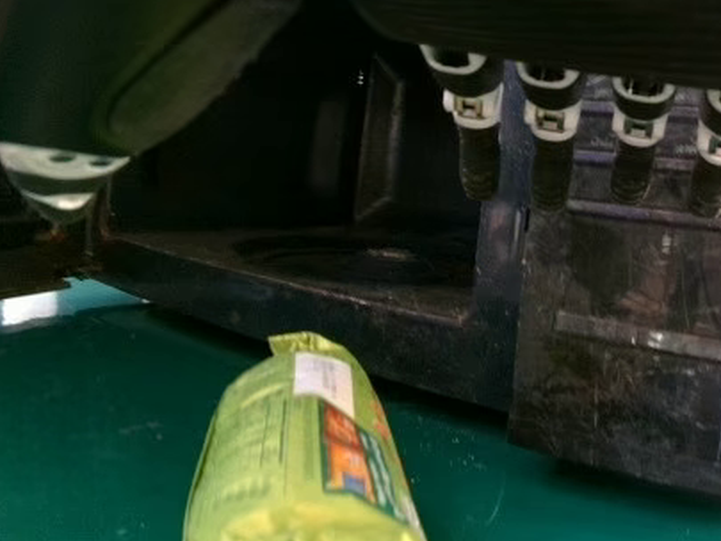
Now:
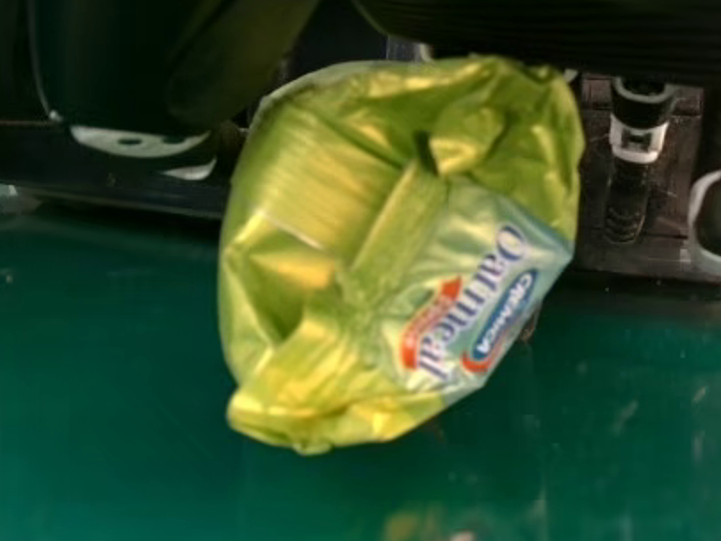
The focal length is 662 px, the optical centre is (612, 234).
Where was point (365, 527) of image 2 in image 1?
out of view
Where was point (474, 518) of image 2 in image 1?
out of view
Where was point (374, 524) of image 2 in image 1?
out of view
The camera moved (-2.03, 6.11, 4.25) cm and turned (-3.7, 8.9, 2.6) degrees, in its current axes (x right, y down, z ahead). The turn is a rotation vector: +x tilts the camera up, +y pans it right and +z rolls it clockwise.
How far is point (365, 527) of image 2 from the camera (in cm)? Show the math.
In image 1: out of view, so can't triangulate
Estimated depth ≈ 7.6 cm
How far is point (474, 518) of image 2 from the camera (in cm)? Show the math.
In image 1: out of view, so can't triangulate
Estimated depth ≈ 8.2 cm
